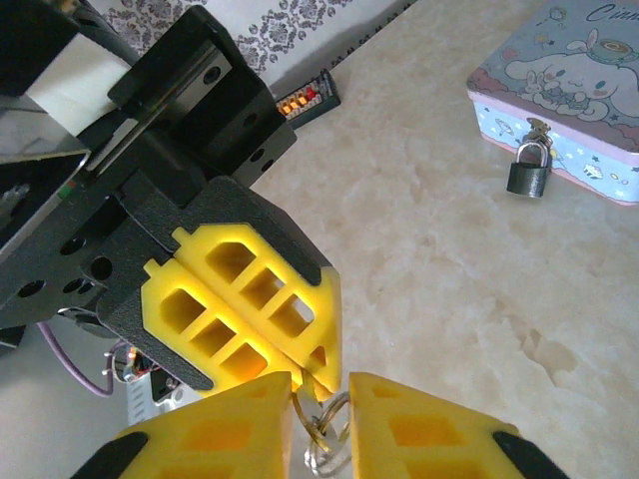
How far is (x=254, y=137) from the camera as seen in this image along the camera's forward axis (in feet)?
0.459

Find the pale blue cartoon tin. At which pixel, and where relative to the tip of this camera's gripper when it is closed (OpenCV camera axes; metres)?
(574, 84), offset (0.210, -0.167, 0.228)

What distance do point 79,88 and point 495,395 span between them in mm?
333

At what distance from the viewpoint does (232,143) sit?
5.26 inches

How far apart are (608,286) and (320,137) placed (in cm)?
38.9

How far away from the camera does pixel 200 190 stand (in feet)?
0.325

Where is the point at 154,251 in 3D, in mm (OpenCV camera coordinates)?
(-43, 2, 102)

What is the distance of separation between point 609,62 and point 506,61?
8.2 centimetres

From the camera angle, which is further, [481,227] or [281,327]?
[481,227]

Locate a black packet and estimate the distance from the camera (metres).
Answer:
(307, 98), 0.592 metres

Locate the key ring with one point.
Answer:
[329, 432]

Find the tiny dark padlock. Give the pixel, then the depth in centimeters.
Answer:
[528, 170], 35.6 centimeters

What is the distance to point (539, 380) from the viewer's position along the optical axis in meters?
0.300

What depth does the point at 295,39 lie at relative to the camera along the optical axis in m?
0.645

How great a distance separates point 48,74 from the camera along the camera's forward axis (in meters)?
0.093

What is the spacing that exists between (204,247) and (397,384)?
0.058 m

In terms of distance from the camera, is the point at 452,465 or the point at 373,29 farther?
the point at 373,29

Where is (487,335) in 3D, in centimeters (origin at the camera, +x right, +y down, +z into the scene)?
(14.3, 7.9, 33.3)

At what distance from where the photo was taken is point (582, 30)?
1.121 ft

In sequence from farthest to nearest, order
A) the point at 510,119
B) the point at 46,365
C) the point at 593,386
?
the point at 46,365, the point at 510,119, the point at 593,386

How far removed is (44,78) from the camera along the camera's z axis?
93 mm
